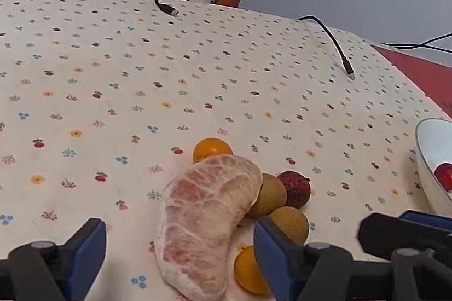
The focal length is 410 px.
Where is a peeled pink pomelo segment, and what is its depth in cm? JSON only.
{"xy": [206, 219], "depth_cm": 19.7}
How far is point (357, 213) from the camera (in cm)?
26.2
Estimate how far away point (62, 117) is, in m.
0.26
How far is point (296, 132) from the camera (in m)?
0.33
